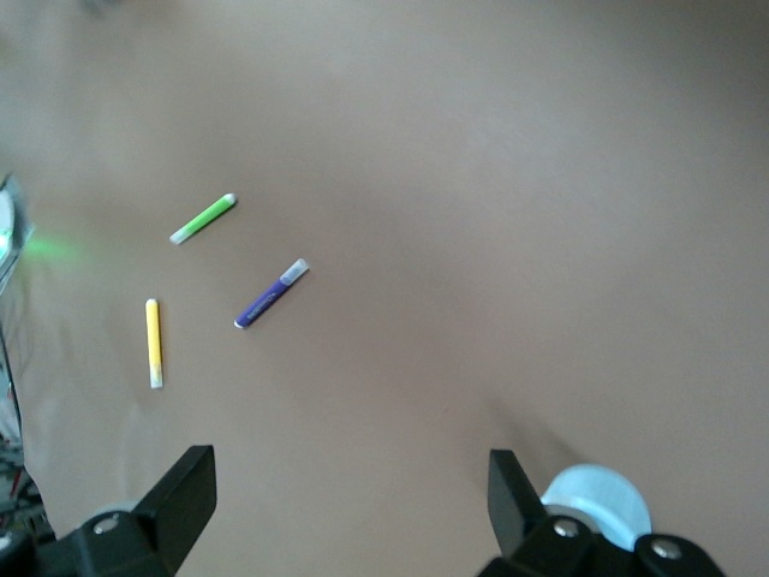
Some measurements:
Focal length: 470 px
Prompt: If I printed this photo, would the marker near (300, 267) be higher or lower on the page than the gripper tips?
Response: higher

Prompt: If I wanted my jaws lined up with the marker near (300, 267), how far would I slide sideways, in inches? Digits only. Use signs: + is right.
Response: -3.5

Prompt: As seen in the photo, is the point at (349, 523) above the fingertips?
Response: no

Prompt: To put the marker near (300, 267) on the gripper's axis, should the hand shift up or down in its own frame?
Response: up

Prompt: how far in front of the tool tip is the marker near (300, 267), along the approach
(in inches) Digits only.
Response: 15.8

